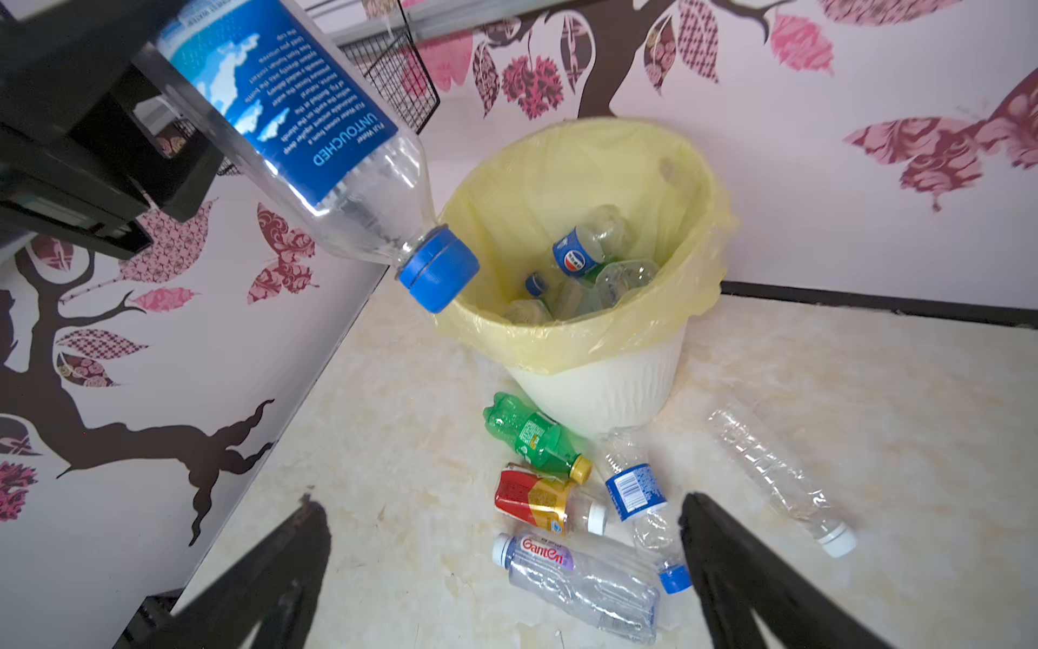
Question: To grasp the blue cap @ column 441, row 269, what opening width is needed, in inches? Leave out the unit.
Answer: 1.1

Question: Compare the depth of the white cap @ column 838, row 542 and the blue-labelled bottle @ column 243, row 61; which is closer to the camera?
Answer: blue-labelled bottle

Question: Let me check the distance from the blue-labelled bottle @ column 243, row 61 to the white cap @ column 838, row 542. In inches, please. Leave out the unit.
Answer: 21.8

